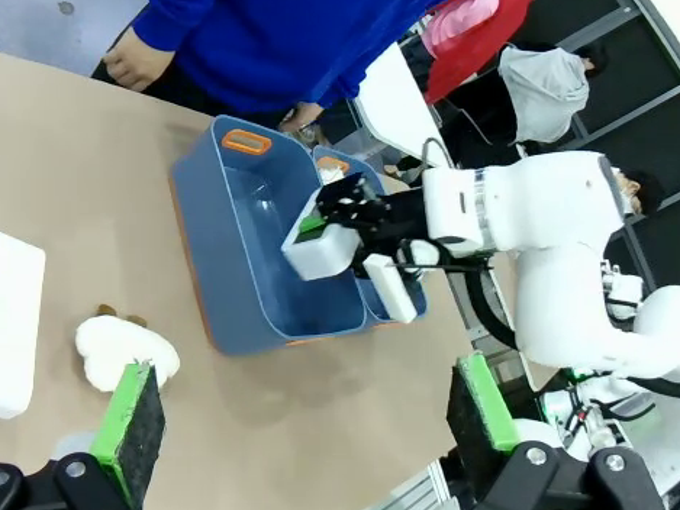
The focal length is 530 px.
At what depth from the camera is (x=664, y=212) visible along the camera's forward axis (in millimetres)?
4019

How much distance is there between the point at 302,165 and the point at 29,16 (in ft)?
4.915

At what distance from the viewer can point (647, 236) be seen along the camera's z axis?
4126mm

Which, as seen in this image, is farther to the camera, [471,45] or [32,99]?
[471,45]

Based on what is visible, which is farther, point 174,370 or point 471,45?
point 471,45

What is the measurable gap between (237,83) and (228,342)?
1.373ft

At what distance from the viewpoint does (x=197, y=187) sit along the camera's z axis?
58.3 centimetres

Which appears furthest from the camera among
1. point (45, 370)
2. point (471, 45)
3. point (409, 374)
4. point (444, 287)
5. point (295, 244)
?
point (471, 45)

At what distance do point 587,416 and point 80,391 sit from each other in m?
2.371

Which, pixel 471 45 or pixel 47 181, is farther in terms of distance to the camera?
pixel 471 45

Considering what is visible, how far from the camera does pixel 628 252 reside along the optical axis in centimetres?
422.9

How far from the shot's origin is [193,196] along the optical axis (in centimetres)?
58.8

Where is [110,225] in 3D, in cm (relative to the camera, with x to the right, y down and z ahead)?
(-24.1, -3.0, 51.8)

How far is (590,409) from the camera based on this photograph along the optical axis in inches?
81.18

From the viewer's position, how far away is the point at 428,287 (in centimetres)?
110.8

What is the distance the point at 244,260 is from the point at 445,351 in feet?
2.101

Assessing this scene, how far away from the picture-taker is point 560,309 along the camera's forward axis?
0.464 meters

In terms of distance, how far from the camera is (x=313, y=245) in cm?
57.1

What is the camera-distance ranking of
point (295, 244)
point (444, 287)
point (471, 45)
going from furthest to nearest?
1. point (471, 45)
2. point (444, 287)
3. point (295, 244)

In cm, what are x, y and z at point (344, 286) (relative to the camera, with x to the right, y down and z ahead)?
(0.6, 4.1, 69.6)

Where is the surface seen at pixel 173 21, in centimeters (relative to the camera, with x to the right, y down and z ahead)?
(-20.6, -29.2, 58.7)

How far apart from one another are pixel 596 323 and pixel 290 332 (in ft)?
1.257

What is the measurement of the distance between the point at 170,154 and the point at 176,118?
0.068 metres
